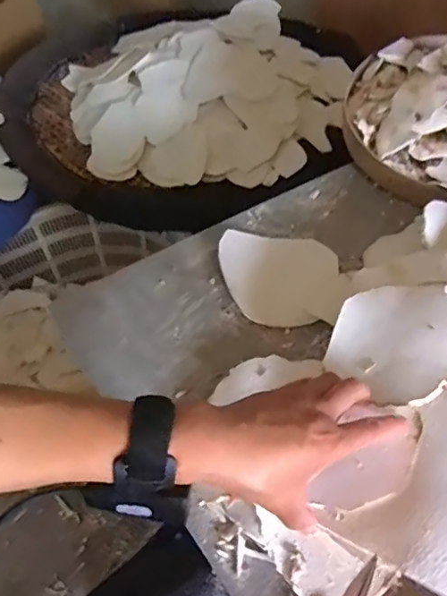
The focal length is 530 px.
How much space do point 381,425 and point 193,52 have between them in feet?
3.402

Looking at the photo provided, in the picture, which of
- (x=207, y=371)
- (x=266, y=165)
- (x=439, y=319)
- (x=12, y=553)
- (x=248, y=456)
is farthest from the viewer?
(x=266, y=165)

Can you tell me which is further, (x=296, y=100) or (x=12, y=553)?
(x=296, y=100)

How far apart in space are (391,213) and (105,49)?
3.683ft

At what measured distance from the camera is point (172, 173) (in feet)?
3.698

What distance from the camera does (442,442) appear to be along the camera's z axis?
382 mm

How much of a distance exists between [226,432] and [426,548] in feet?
0.530

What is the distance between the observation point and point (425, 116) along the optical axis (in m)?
0.637

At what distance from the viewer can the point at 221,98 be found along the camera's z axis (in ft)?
3.697

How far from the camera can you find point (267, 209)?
0.667 metres

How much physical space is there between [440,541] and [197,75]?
105.1 cm

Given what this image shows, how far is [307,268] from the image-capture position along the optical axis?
58.8cm

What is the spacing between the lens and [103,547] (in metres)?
0.960

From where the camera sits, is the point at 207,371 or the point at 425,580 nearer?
the point at 425,580

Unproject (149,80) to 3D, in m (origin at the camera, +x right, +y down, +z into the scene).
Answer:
(-0.152, -0.456, 1.171)

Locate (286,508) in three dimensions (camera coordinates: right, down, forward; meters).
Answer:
(0.043, 0.143, 0.346)

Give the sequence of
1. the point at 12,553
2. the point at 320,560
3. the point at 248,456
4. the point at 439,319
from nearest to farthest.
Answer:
the point at 248,456
the point at 320,560
the point at 439,319
the point at 12,553

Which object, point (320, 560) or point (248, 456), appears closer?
point (248, 456)

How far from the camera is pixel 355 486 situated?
1.254 ft

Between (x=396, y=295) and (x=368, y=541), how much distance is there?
213 mm

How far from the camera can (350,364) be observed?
0.443m

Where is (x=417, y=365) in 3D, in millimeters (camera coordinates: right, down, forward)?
(161, 56, 424)

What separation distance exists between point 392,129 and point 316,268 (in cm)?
22.4
